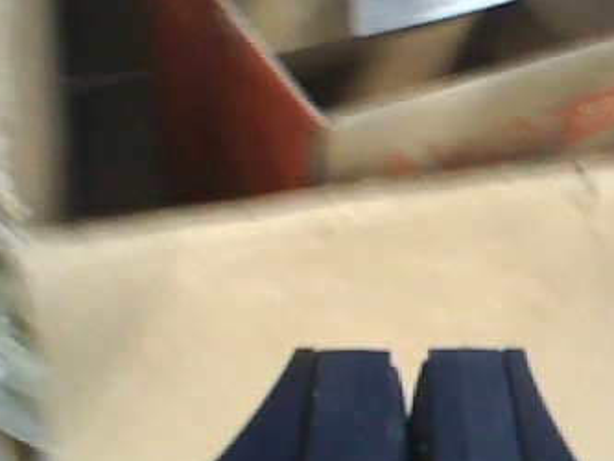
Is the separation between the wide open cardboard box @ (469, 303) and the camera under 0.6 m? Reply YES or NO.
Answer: YES
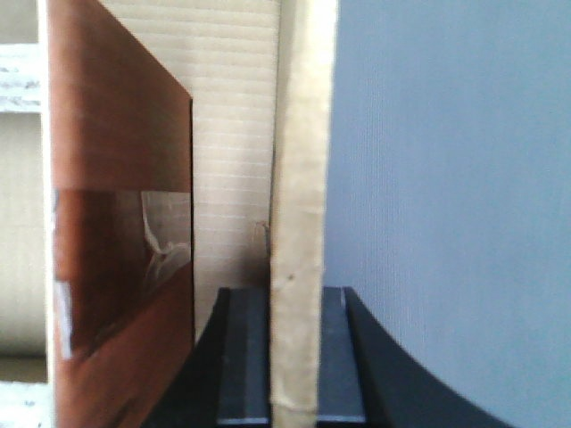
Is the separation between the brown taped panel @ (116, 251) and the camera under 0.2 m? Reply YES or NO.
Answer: YES
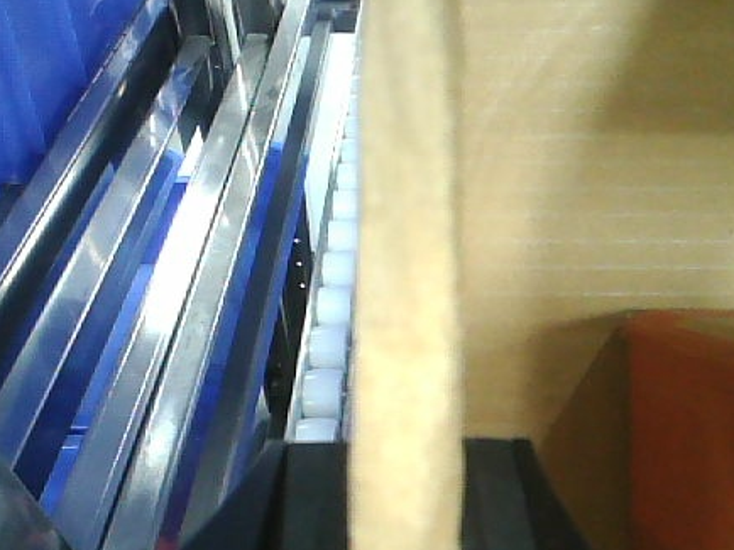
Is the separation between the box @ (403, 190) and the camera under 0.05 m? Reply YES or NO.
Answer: NO
